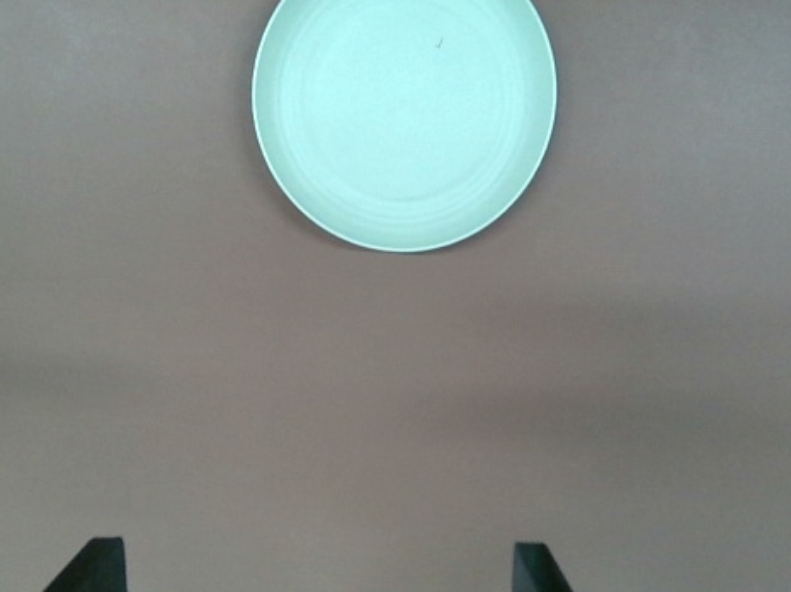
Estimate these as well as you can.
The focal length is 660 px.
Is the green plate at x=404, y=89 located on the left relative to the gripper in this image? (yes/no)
no
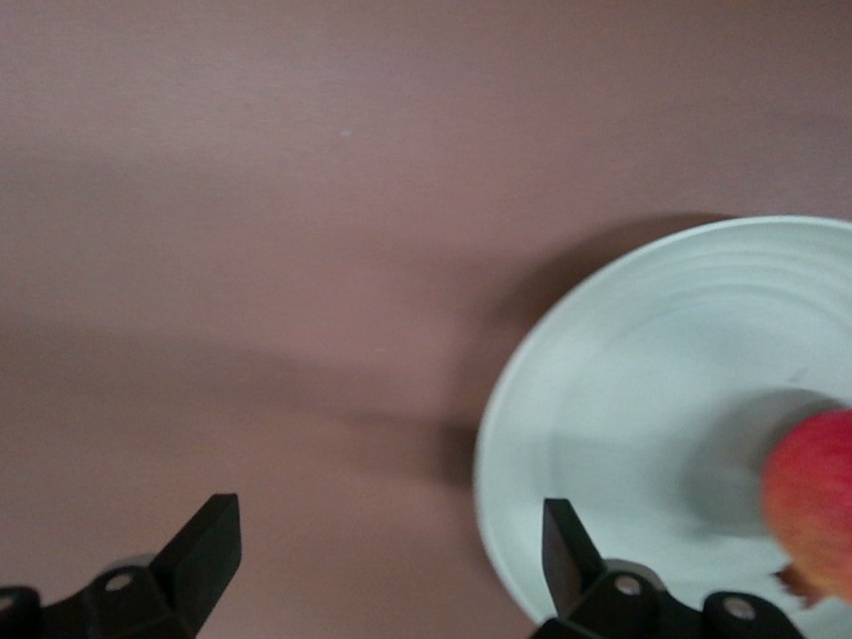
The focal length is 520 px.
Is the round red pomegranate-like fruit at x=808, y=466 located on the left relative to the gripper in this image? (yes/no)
no
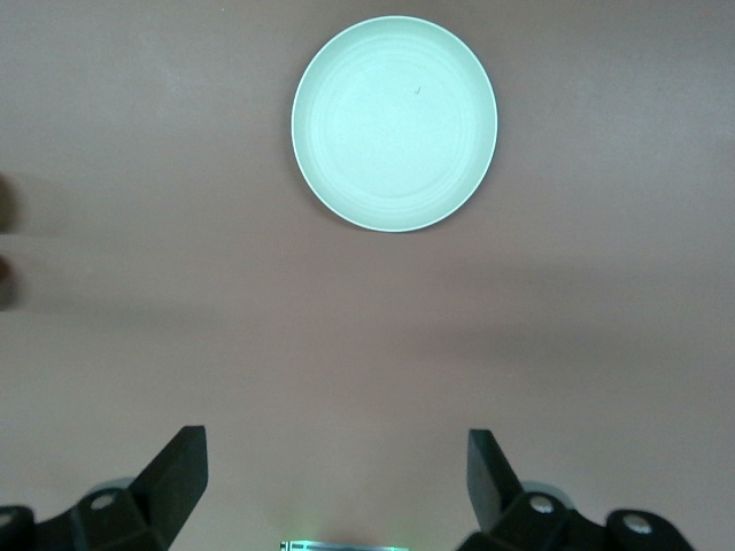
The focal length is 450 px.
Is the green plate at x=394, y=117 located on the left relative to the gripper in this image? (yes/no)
no
